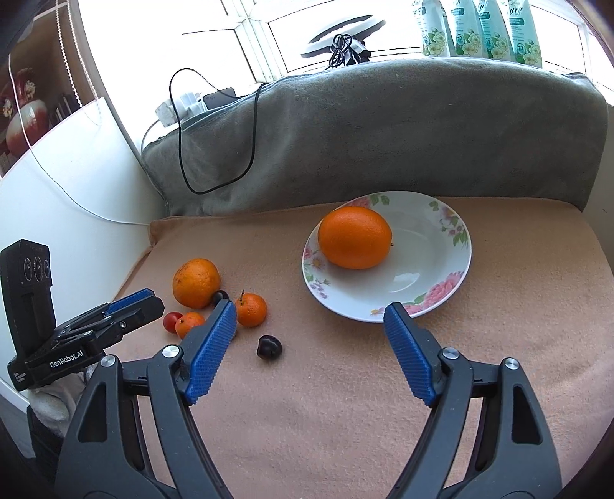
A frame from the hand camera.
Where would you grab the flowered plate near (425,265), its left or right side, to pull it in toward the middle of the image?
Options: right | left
left
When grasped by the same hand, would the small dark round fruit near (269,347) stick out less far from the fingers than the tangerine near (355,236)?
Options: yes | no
yes
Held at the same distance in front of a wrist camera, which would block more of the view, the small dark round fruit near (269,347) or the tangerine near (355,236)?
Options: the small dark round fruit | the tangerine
the tangerine
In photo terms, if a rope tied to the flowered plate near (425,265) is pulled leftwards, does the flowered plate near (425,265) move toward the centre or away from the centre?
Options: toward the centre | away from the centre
toward the centre
